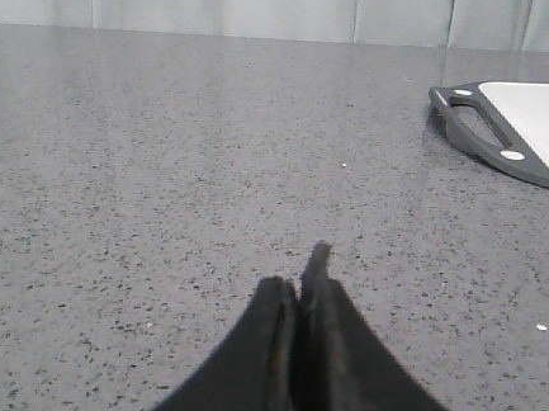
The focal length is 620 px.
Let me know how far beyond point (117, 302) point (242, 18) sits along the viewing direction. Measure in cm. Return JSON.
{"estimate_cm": 48.6}
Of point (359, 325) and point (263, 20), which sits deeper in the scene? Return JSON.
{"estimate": "point (263, 20)"}
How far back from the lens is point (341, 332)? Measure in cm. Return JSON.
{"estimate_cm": 9.8}
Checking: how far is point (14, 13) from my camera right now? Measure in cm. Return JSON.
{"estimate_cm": 75.5}
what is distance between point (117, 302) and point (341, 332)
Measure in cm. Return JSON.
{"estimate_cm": 18.3}
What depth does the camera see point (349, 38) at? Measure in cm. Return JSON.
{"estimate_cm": 75.0}
